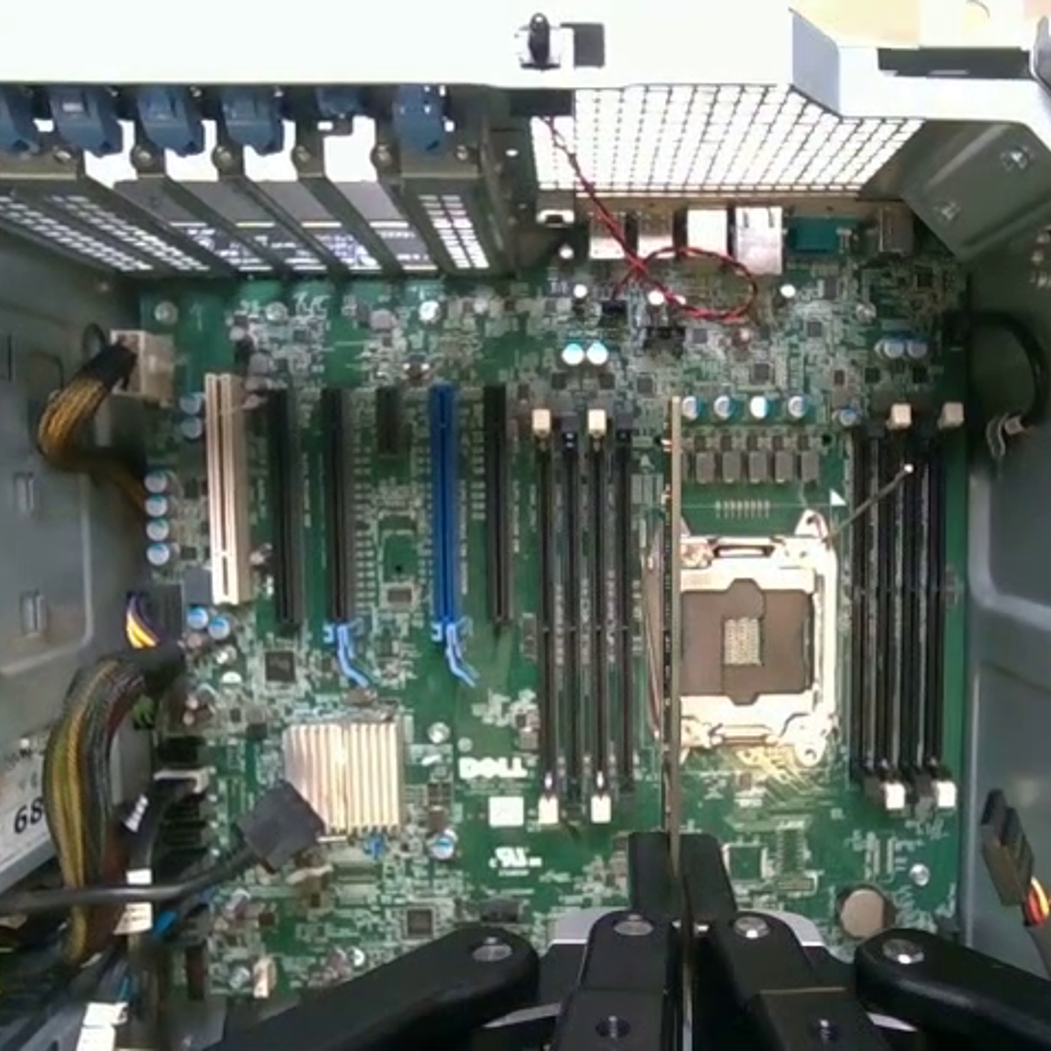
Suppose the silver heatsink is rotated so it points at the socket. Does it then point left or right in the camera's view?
right
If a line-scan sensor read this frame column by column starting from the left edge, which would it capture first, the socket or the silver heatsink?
the silver heatsink
